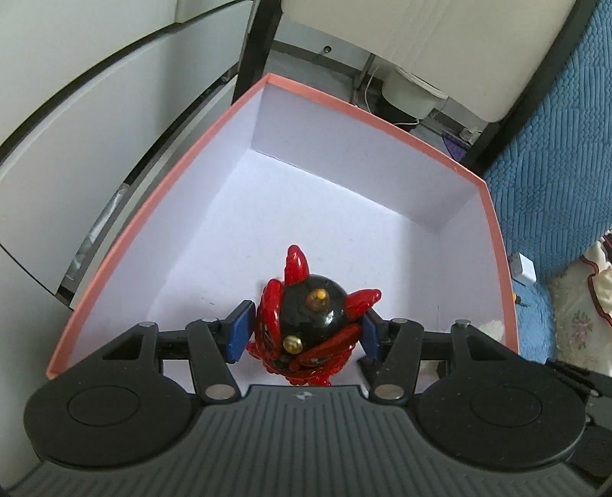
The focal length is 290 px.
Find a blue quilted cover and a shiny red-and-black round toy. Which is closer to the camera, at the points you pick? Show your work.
Blue quilted cover: at (551, 180), depth ≈ 31.1 cm
Shiny red-and-black round toy: at (306, 330), depth ≈ 12.9 cm
Comparison: 12.9 < 31.1
Closer to the camera: shiny red-and-black round toy
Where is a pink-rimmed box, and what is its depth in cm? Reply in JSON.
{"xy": [294, 164], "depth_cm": 37.8}
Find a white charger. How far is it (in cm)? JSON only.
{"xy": [521, 266], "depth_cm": 42.2}
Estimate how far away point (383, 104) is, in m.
1.34
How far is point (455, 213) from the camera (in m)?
0.37
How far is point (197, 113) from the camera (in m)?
0.57
